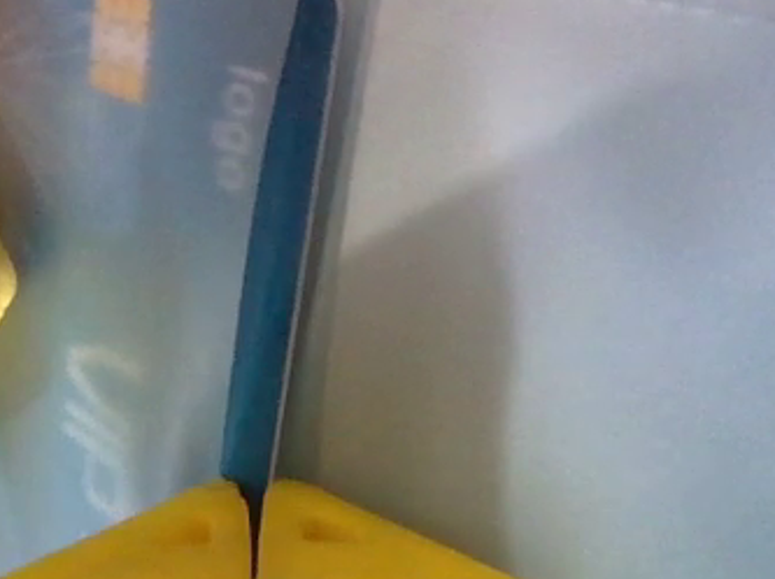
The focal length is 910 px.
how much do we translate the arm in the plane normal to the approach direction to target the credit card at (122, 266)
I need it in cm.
Left 1.7 cm; up 1.5 cm.
